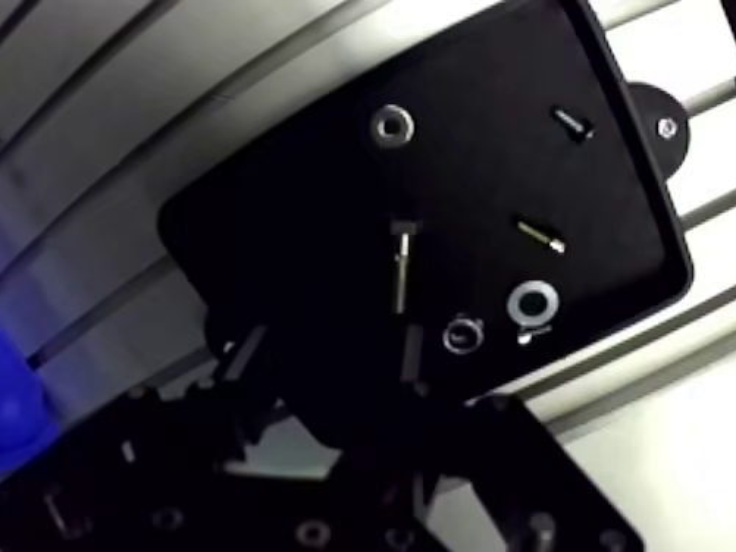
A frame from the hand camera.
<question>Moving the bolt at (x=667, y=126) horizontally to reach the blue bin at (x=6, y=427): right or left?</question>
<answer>Left.</answer>
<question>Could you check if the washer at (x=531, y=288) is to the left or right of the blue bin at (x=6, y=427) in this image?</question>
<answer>Right.</answer>
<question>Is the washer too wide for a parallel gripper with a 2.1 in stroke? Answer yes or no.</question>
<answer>No.</answer>
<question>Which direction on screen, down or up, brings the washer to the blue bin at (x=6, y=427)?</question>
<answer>Down.</answer>
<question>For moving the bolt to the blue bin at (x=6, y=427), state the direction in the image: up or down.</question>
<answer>Down.</answer>
